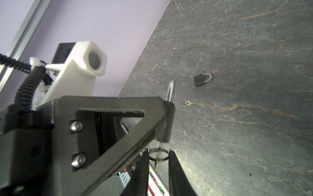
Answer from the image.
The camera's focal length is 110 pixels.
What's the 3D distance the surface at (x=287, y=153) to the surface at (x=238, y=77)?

About 6.7 in

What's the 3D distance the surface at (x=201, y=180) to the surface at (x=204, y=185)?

About 0.4 in

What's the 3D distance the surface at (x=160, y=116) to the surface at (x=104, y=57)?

About 4.5 in

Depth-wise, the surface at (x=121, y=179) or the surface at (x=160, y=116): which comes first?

The surface at (x=160, y=116)

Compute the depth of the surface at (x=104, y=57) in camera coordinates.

About 5.7 in

